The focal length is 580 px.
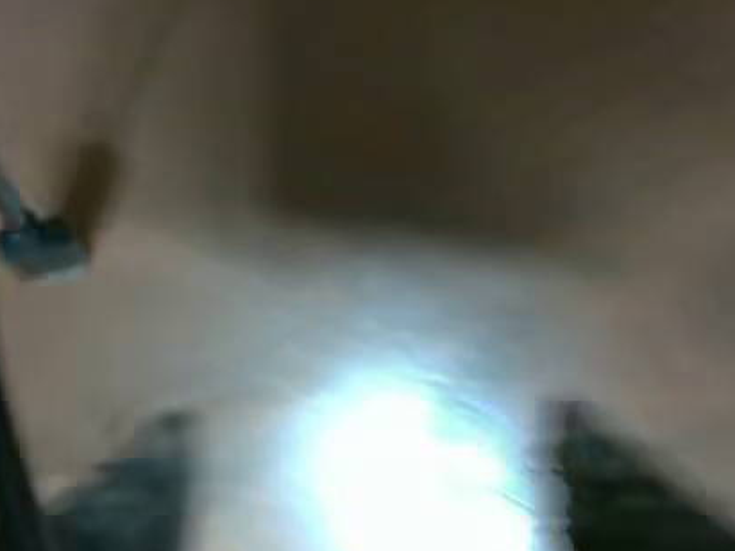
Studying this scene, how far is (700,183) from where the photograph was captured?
144 mm

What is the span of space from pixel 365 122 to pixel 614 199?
6.6 cm

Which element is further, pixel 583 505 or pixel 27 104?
pixel 27 104

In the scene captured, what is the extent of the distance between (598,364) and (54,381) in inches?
5.96

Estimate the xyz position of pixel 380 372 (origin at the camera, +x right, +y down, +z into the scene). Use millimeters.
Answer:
(3, 26, 158)

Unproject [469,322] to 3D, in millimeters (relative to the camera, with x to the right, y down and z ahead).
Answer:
(27, 12, 154)

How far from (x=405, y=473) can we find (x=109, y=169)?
11.6 centimetres

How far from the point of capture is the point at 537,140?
0.475 feet

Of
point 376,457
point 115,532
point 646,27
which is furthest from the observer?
point 376,457

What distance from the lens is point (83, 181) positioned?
15.4 cm

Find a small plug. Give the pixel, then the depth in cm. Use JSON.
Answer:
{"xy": [42, 247], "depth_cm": 15.6}

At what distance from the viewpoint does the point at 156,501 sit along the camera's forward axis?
0.08 m

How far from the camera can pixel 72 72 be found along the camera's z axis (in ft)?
0.49

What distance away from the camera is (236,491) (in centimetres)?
16.8

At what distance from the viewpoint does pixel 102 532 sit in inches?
2.67

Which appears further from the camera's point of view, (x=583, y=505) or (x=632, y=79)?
(x=632, y=79)

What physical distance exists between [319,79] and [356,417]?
91mm

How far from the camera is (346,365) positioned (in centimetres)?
15.9
